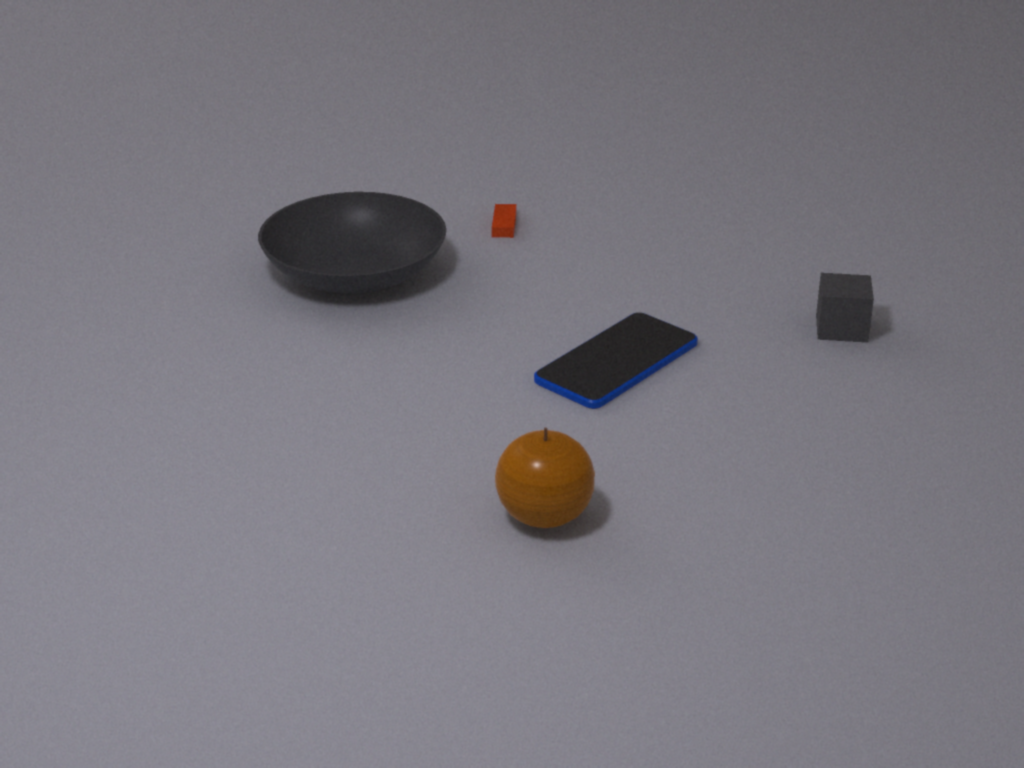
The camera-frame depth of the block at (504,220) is 5.2 feet.
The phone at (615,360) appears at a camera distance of 4.5 feet.
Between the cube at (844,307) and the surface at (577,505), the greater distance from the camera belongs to the cube at (844,307).
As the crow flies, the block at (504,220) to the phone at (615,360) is 0.9 feet.
